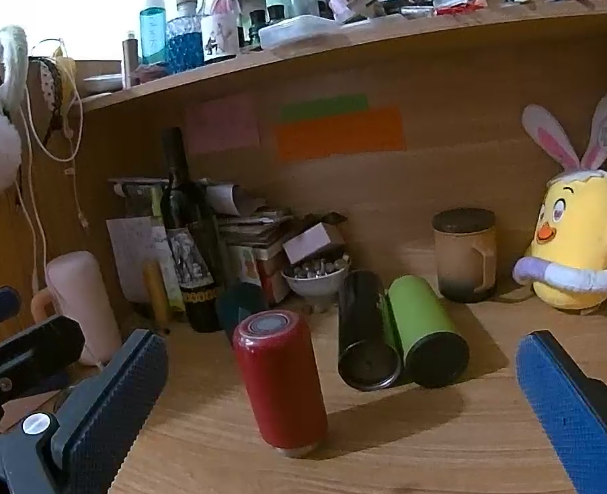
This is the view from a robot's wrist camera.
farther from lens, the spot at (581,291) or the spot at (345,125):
the spot at (345,125)
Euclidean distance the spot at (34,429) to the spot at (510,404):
39.0 cm
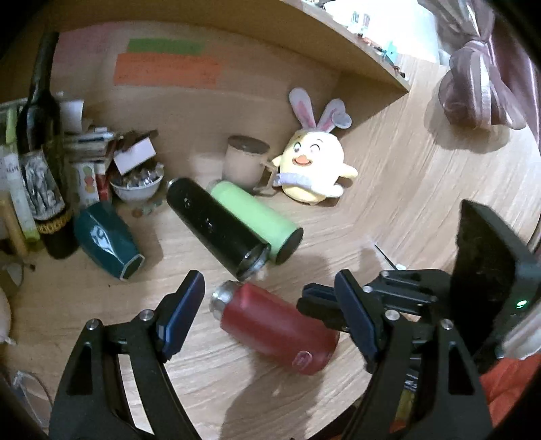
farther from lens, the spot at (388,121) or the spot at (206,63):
the spot at (388,121)
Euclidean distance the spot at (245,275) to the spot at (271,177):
21.4 cm
